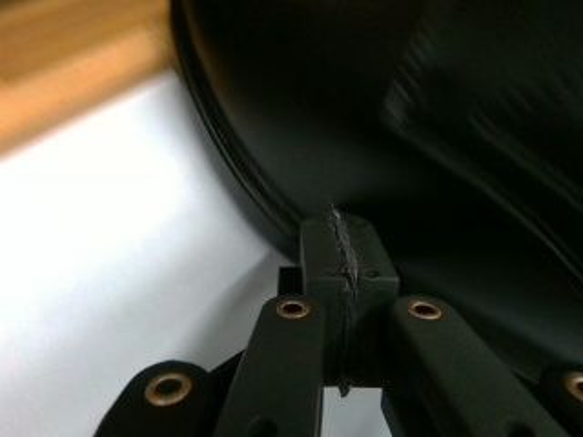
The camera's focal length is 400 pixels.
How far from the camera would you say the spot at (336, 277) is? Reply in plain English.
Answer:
The spot at (336, 277) lies at roughly 7.9 cm from the camera.
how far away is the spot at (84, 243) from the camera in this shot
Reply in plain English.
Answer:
From the lens, the spot at (84, 243) is about 13.1 cm away.
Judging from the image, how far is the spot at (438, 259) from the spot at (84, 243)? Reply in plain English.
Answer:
Going straight from the spot at (438, 259) to the spot at (84, 243) covers 11.0 cm.
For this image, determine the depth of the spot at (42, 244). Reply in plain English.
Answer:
From the look of it, the spot at (42, 244) is 13.0 cm from the camera.
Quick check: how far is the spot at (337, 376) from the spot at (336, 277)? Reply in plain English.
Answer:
Straight-line distance, the spot at (337, 376) to the spot at (336, 277): 2.1 cm.
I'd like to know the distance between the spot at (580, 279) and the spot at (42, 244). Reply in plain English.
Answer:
The straight-line distance between the spot at (580, 279) and the spot at (42, 244) is 14.9 cm.
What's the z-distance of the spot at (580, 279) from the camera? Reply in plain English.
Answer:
Seen from the camera, the spot at (580, 279) lies at a depth of 7.8 cm.
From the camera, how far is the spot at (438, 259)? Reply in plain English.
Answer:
From the lens, the spot at (438, 259) is about 9.3 cm away.
